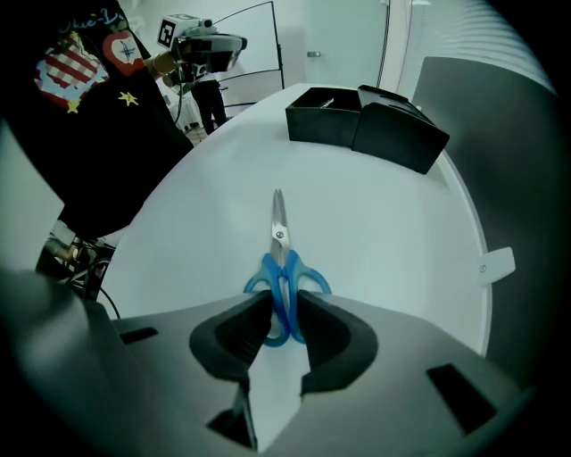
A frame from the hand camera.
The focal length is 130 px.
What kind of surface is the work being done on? A smooth white table
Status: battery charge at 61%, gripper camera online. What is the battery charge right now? The battery charge is at 61%.
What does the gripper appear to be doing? Picking up or placing scissors
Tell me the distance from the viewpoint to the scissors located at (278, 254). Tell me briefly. From the viewpoint of this photo, the scissors located at (278, 254) is 12.3 cm away.
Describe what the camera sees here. A gripper with black fingertips is at the handles of a pair of blue-handled scissors over a white table. An open black box sits at the far side of the table. Someone in dark clothing with colourful designs is at the left, with a door in the background.
